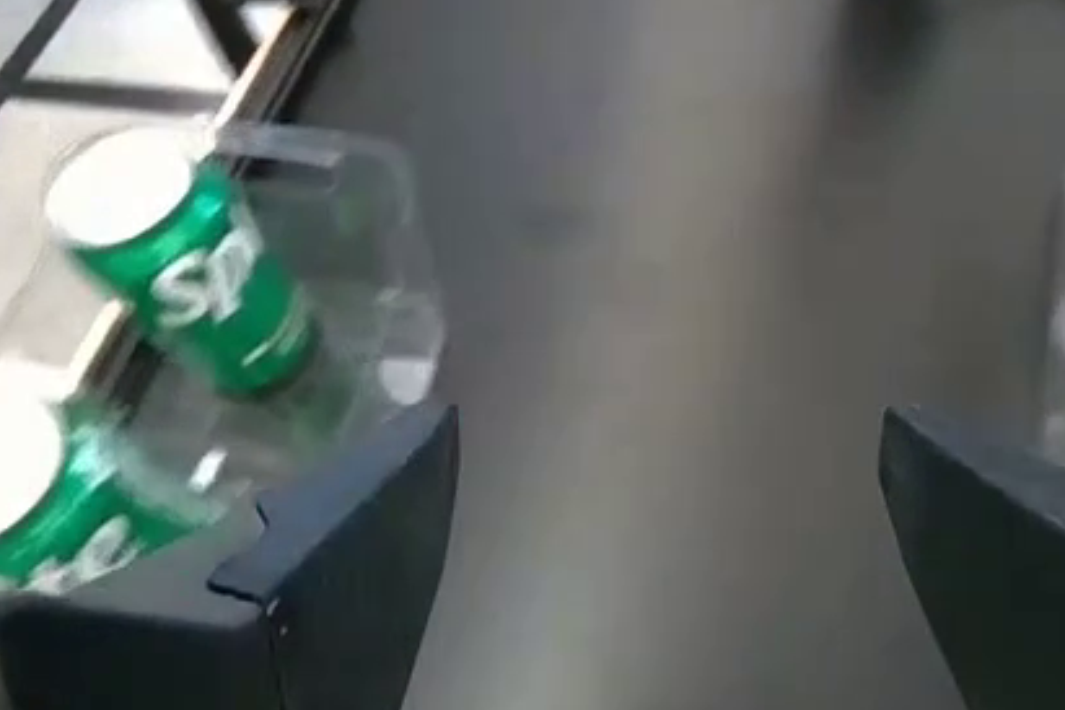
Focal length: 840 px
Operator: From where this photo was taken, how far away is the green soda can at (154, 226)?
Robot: 316 millimeters
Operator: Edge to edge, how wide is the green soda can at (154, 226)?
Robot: 62 millimeters
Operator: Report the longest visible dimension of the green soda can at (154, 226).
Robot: 136 millimeters
